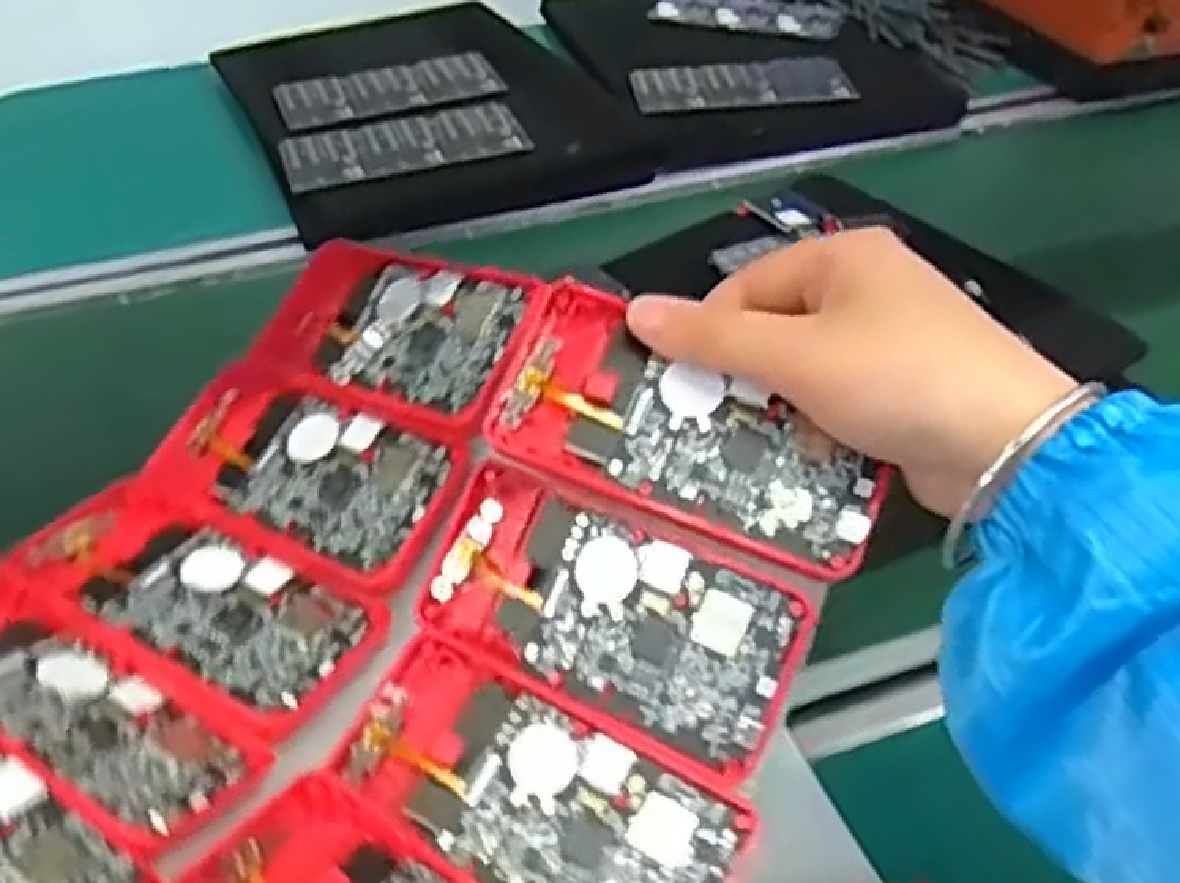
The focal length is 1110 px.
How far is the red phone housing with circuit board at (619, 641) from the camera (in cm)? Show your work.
Opposite edges: (451, 526), (787, 696)
True size ≈ 11.9 cm
Apparent size = √((787 - 451)² + (696 - 526)²) = 377 px
Depth = focal length × true size / apparent size = 1110 × 11.9 / 377 = 35.0 cm
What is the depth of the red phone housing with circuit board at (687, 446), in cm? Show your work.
Opposite edges: (518, 354), (884, 503)
True size ≈ 12.3 cm
Apparent size = √((884 - 518)² + (503 - 354)²) = 395 px
Depth = focal length × true size / apparent size = 1110 × 12.3 / 395 = 34.6 cm
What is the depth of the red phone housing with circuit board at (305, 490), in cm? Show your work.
Opposite edges: (191, 405), (434, 526)
True size ≈ 9.9 cm
Apparent size = √((434 - 191)² + (526 - 405)²) = 271 px
Depth = focal length × true size / apparent size = 1110 × 9.9 / 271 = 40.5 cm
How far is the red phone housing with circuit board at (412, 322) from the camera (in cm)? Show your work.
Opposite edges: (290, 290), (514, 357)
True size ≈ 8.9 cm
Apparent size = √((514 - 290)² + (357 - 290)²) = 234 px
Depth = focal length × true size / apparent size = 1110 × 8.9 / 234 = 42.2 cm
